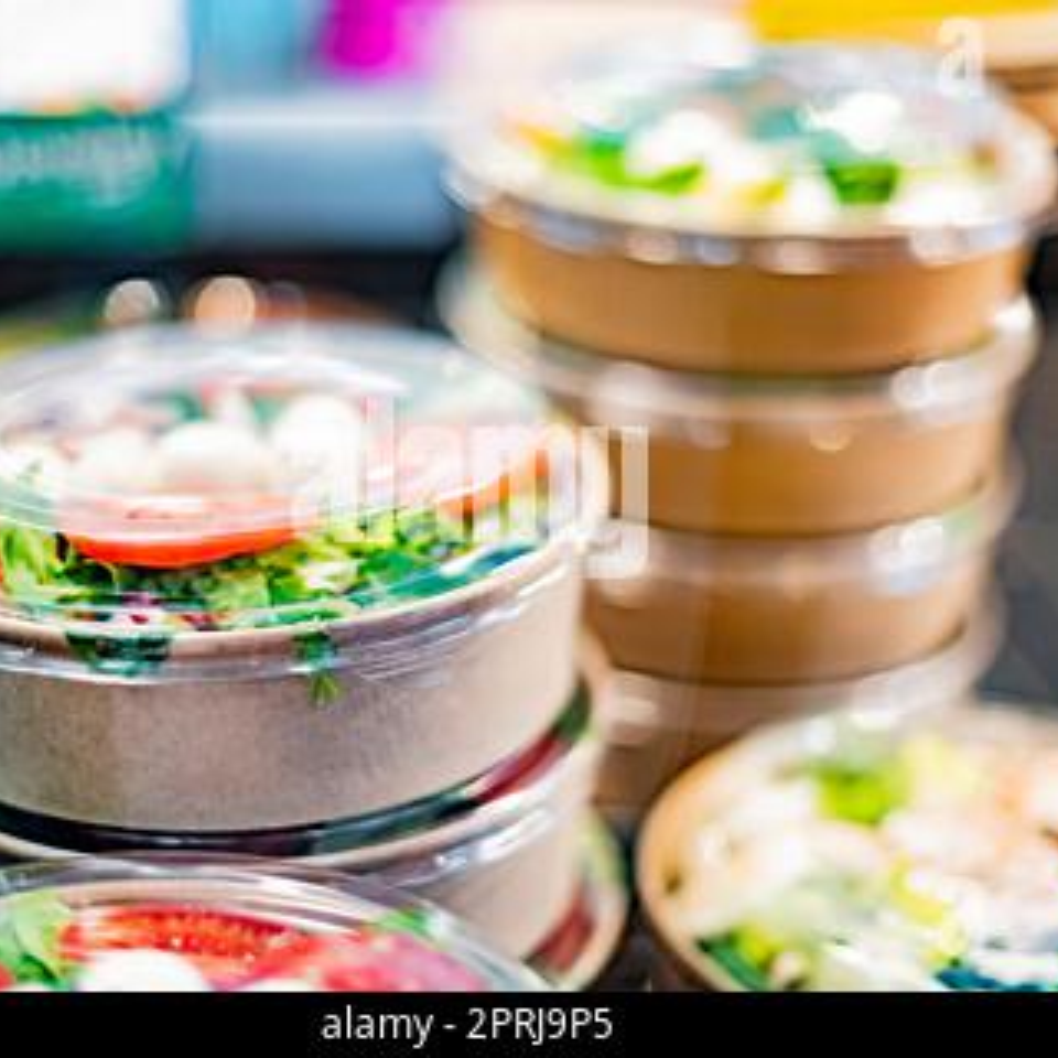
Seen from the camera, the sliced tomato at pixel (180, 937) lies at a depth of 24.6 in.
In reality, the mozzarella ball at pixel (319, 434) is 0.8 in wide.
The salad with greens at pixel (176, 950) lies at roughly 24.4 in from the camera.
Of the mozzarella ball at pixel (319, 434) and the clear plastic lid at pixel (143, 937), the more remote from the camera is the mozzarella ball.
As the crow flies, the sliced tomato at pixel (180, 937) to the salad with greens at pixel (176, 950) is 0.2 in.
